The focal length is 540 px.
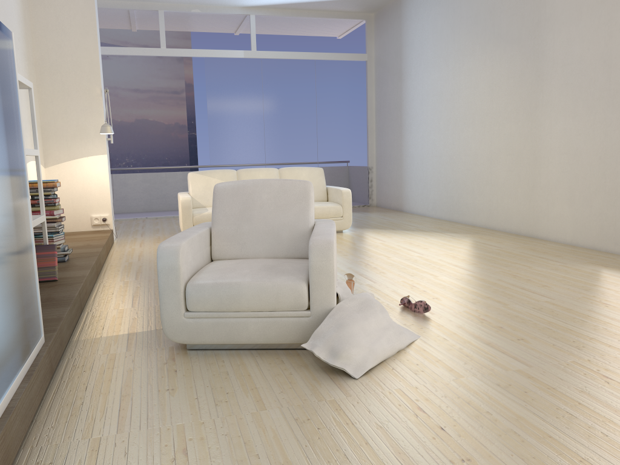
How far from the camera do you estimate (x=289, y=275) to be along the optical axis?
280cm

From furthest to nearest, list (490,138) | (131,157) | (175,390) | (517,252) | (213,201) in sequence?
(131,157) > (490,138) > (517,252) > (213,201) > (175,390)

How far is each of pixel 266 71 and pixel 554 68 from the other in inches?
208

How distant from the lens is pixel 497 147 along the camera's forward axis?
6.66m

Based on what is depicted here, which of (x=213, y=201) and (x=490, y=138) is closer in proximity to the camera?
(x=213, y=201)

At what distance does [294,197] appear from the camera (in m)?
3.30

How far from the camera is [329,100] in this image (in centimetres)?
996

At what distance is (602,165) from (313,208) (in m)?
3.35

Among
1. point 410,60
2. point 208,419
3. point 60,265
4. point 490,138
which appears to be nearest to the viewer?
point 208,419

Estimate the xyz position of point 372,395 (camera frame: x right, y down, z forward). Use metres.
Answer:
(0.26, 0.68, 2.23)

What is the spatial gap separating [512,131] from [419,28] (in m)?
2.88

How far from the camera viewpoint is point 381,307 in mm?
2873

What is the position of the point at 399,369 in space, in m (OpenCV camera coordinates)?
(0.41, 0.64, 2.49)

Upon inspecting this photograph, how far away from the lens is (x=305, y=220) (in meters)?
3.26

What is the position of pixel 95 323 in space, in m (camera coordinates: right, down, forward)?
(-1.33, 0.57, 3.34)

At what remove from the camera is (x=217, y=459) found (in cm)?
179

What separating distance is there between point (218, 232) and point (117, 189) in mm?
7562

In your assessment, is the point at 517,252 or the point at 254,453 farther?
the point at 517,252

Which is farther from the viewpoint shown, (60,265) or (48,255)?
(60,265)

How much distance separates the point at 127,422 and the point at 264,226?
4.88ft

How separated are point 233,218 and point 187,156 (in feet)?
44.2

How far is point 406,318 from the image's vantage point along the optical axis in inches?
129

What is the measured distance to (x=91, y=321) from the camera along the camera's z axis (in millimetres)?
3381
